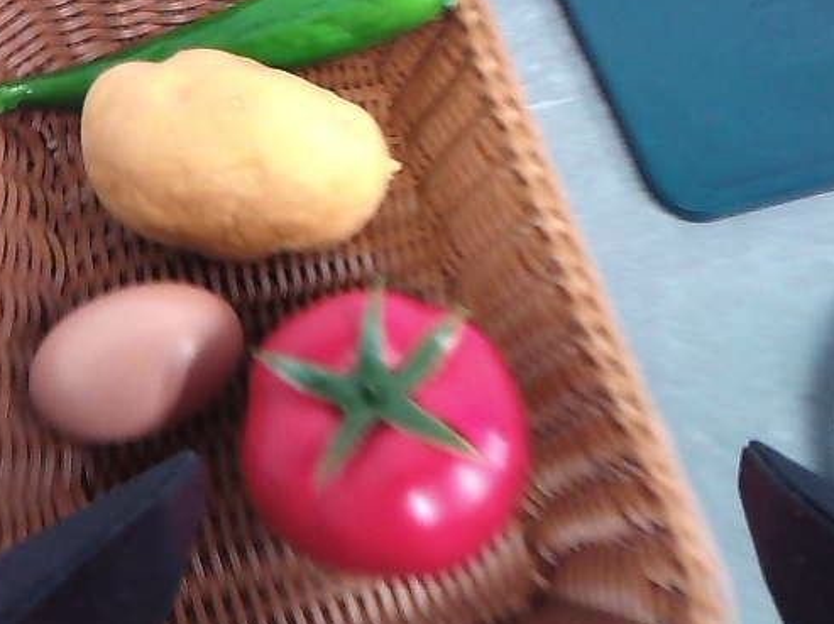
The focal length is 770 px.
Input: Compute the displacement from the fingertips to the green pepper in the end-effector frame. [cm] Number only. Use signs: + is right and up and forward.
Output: -7.8, +6.0, +18.9
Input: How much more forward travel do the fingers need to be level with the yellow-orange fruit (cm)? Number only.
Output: 12.6
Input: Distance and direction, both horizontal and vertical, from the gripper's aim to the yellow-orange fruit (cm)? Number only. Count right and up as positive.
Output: -7.5, +2.7
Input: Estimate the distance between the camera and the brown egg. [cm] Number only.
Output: 22.3
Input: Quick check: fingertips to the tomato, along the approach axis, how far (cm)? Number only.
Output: 6.5
